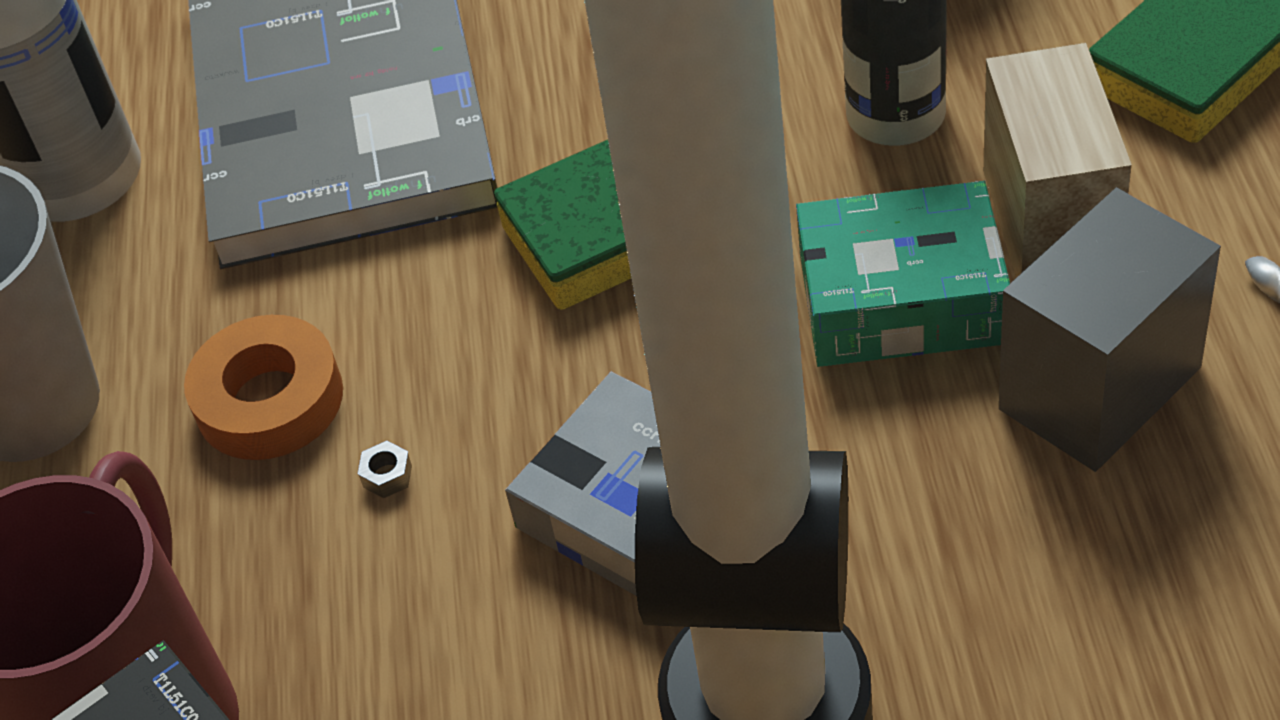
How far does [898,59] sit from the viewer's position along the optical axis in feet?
2.948

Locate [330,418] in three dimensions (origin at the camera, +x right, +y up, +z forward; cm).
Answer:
(-13.2, -2.5, 87.1)

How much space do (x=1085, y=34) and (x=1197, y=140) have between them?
88mm

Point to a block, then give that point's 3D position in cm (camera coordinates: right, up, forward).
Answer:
(1106, 327), at (17.5, 1.2, 76.4)

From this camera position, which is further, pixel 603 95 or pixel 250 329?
pixel 250 329

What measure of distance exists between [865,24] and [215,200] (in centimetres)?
30.7

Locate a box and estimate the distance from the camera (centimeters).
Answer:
(902, 273), 84.4 centimeters

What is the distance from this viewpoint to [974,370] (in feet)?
2.796

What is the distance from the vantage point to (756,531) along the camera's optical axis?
62.1 centimetres

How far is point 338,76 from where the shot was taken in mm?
984

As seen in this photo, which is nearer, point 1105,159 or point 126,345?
point 1105,159

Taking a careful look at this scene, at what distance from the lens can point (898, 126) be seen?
36.63 inches

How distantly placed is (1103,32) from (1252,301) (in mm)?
178

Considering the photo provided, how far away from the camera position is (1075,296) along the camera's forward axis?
2.542 feet

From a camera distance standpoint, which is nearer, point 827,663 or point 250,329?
point 827,663

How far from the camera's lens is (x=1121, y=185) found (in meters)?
0.832

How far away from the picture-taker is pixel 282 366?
0.891 meters

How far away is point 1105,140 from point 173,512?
1.362 ft

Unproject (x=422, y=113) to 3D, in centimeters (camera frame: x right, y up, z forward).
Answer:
(-10.3, 11.6, 96.1)
